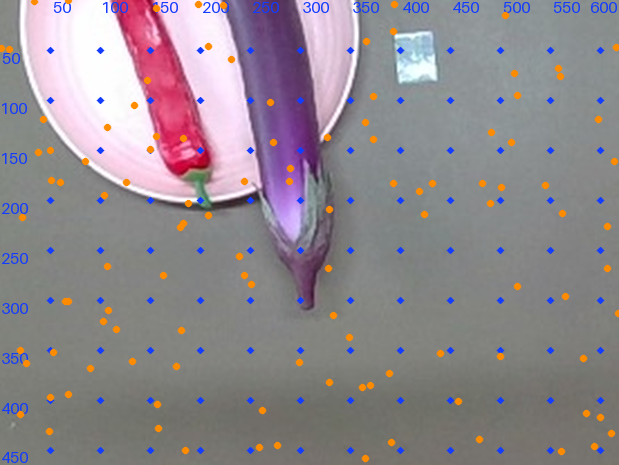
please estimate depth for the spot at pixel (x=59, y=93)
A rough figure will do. The spot at pixel (x=59, y=93) sits about 55 centimetres away.
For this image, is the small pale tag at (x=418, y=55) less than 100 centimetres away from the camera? Yes
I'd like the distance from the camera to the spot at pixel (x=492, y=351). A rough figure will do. Close to 55 centimetres.
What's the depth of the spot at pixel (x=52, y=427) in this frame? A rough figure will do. Depth: 57 centimetres.
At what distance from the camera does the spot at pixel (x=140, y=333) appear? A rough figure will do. It's 56 centimetres away.
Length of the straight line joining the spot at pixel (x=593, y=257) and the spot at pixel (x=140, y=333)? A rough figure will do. approx 29 centimetres
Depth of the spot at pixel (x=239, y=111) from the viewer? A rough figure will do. That's 55 centimetres.
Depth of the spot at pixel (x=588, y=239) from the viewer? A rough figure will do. It's roughly 54 centimetres from the lens.
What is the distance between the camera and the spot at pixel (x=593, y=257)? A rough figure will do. About 54 centimetres.
